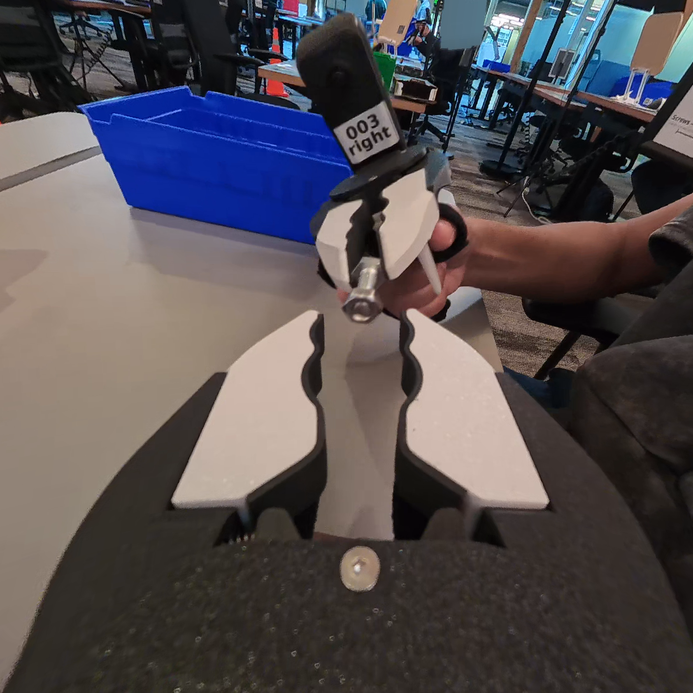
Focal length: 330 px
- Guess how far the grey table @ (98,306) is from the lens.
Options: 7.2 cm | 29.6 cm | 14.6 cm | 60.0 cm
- 29.6 cm
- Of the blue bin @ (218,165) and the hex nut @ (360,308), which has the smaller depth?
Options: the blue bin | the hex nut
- the hex nut
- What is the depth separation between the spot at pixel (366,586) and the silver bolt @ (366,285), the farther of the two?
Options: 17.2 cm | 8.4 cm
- 8.4 cm
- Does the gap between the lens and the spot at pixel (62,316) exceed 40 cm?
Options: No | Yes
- No
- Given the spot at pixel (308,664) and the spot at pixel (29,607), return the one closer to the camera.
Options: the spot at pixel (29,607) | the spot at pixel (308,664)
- the spot at pixel (308,664)
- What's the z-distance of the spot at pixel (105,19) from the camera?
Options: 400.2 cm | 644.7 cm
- 400.2 cm
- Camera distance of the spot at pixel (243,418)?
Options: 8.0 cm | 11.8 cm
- 8.0 cm
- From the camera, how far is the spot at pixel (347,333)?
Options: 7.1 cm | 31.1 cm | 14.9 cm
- 31.1 cm
